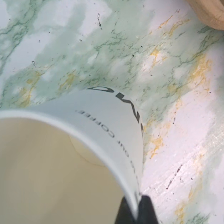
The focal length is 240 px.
Prompt: Would you say pixel (196, 70) lies more than 300 millimetres from where the camera is? True or false?
Response: false

Prompt: Tell me the distance from the viewpoint to pixel (164, 91).
Response: about 237 millimetres

Prompt: What is the distance between the camera and pixel (184, 37)?
Response: about 228 millimetres

